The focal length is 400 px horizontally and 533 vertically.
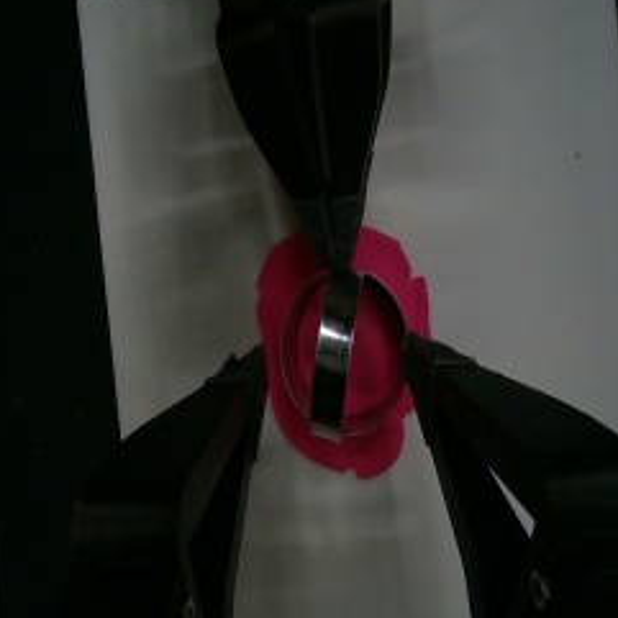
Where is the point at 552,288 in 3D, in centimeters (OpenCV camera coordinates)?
(12.1, -0.8, 19.6)

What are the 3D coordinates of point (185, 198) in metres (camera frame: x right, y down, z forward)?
(-0.069, -0.047, 0.227)

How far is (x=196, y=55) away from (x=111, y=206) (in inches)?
3.20

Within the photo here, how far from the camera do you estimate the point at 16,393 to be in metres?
0.245

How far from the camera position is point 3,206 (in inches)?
9.71

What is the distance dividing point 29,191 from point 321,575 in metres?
0.241

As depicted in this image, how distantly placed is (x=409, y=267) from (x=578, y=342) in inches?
3.41

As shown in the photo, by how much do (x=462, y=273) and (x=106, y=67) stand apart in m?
0.219

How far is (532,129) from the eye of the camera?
198mm

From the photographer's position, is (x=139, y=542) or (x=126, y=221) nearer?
(x=139, y=542)

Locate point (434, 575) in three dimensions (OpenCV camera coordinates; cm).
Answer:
(6.5, 10.3, 20.3)

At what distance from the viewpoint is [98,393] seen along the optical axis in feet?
0.774

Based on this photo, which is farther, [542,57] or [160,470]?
[542,57]

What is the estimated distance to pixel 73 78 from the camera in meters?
0.238

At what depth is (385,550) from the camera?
208mm

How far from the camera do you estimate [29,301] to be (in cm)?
24.4

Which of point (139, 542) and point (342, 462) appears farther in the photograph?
point (342, 462)

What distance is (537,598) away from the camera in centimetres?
7.5

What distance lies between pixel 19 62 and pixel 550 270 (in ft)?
1.032

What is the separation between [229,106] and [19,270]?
150 millimetres

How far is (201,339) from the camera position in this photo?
8.87 inches
